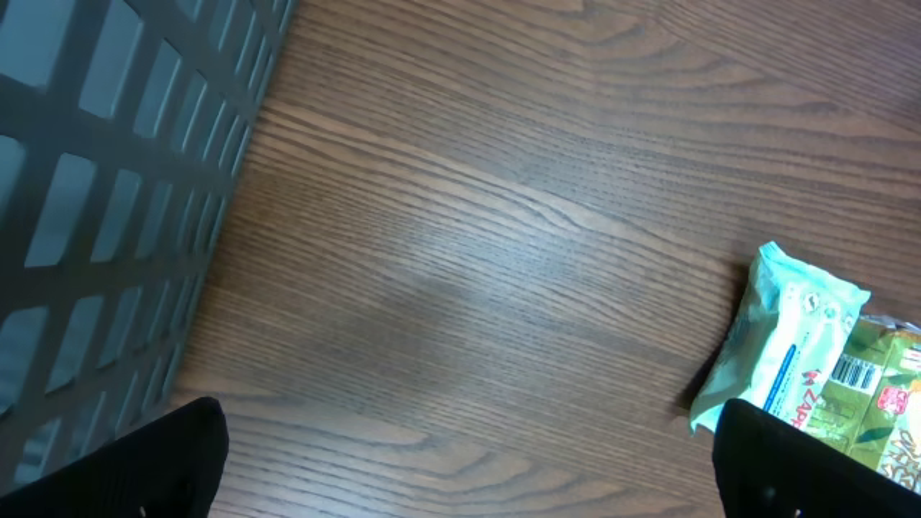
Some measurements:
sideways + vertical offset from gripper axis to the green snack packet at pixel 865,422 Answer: 10.8 in right and 6.5 in down
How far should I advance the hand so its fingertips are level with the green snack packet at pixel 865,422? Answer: Roughly 6.5 in
